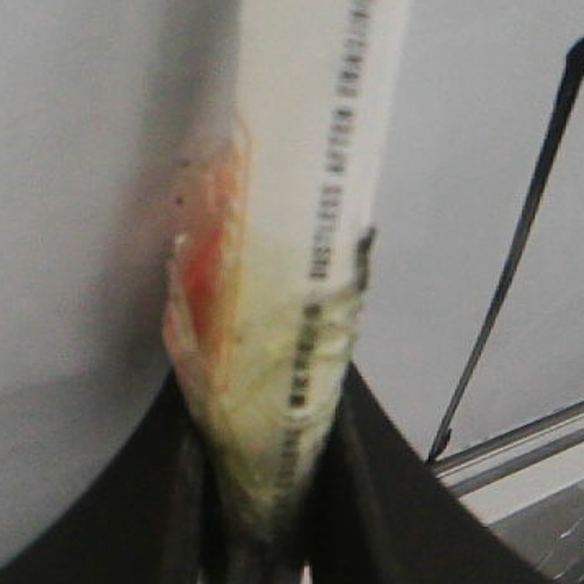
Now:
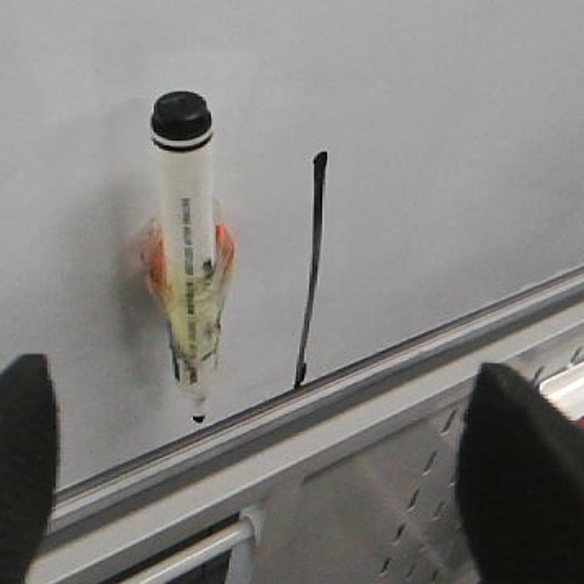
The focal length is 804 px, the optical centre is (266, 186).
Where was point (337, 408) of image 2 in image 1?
[479, 477]
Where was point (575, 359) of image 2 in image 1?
out of view
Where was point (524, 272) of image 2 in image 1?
out of view
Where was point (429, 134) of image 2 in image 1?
out of view
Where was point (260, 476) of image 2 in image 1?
hidden
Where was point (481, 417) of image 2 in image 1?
on the gripper
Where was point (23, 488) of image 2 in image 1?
on the gripper
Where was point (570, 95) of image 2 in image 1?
out of view
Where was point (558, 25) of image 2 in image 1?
out of view
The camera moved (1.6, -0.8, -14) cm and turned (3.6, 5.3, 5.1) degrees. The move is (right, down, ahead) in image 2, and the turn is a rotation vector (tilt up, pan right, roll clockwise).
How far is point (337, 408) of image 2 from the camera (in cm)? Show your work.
Same point in image 1: (479, 477)
Lens distortion: small
Without the rotation = (479, 477) rotated by (-3.6, -5.3, -5.1) degrees = (432, 511)
Shift in y = 511 - 408 = 103 px
Pixels from centre = 511 - 186 = 325 px
Depth = (focal length * move down - pixels from centre * move ahead) / shift = (804 * (-0.8) - 325 * (-14)) / 103 = (-643.2 - (-4550)) / 103 = 3906.8 / 103 = 37.9 cm
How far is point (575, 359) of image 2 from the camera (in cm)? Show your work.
Same point in image 1: out of view, so can't triangulate
Depth: about 56.1 cm
